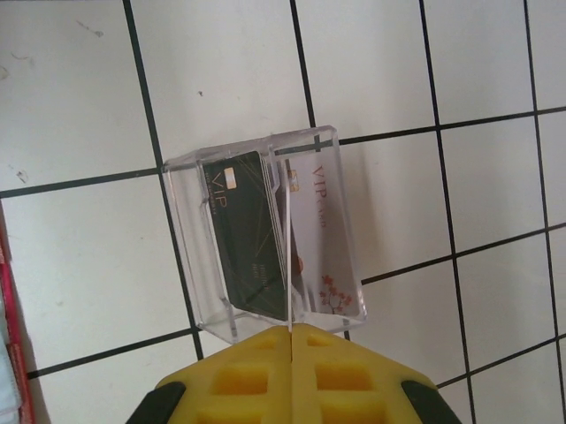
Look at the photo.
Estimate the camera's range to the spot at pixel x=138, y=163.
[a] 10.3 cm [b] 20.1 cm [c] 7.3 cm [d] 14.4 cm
b
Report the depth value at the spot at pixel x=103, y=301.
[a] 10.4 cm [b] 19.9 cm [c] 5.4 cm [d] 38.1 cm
b
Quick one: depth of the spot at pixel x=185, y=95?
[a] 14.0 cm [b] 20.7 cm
b
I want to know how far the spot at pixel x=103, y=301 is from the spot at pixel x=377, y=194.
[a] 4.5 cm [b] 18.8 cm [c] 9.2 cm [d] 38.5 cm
b
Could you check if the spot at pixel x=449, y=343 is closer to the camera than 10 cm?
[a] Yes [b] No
b
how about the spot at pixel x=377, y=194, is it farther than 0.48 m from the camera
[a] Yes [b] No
b
